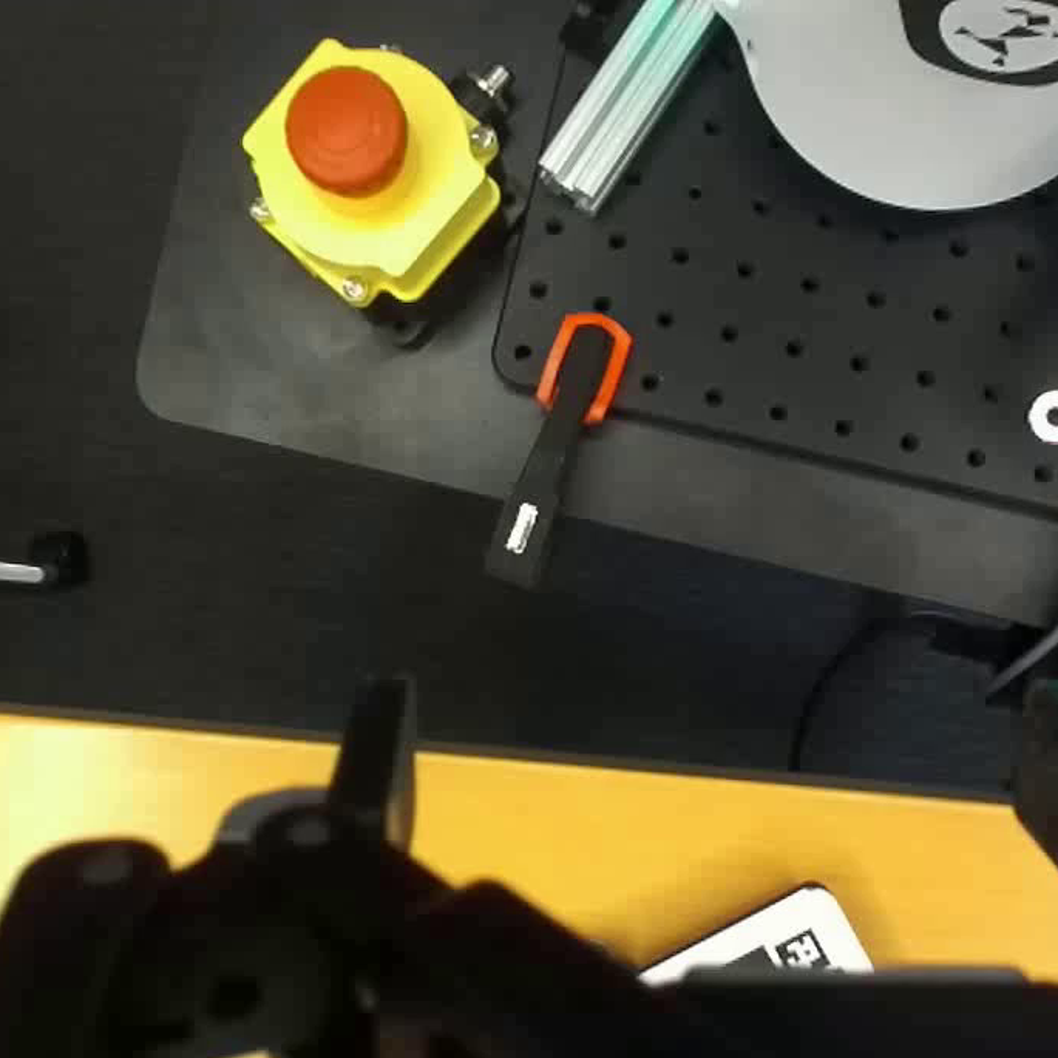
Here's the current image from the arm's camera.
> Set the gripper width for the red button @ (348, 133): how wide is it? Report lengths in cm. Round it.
4cm
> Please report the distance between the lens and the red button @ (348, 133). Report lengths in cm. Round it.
35cm
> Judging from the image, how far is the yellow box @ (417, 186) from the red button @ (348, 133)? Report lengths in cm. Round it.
3cm
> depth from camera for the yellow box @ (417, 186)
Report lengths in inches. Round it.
15in
